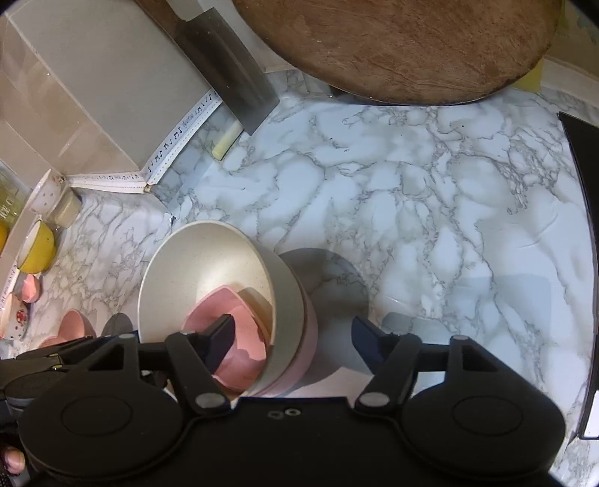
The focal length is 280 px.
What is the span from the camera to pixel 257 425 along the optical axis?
5.0 cm

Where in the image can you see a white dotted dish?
[47,195]

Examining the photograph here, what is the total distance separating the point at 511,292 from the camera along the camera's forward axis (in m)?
0.173

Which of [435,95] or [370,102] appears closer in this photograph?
[435,95]

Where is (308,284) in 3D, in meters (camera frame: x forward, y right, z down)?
(0.239, 0.013, 0.025)

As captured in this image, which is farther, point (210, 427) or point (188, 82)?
point (188, 82)

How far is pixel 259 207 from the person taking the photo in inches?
11.84

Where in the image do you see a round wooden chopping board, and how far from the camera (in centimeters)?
(404, 49), 23.2 centimeters

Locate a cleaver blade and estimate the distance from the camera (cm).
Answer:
(240, 82), 33.9 cm

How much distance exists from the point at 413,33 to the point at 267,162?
0.787 feet

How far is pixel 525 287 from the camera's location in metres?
0.170

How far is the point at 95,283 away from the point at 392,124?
18.78 inches

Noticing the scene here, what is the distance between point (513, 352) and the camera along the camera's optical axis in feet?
0.502

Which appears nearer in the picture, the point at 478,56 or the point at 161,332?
the point at 161,332

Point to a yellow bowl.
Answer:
(37,251)

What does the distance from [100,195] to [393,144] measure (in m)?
0.508

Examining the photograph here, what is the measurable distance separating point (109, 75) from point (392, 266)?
1.184 ft

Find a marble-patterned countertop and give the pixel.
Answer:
(412, 210)

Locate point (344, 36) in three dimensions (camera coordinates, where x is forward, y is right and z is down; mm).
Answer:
(235, 56, -240)

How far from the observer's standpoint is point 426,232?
0.735ft

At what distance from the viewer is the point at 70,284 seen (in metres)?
0.386

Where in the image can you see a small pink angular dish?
(240,337)

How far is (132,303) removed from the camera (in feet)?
0.985
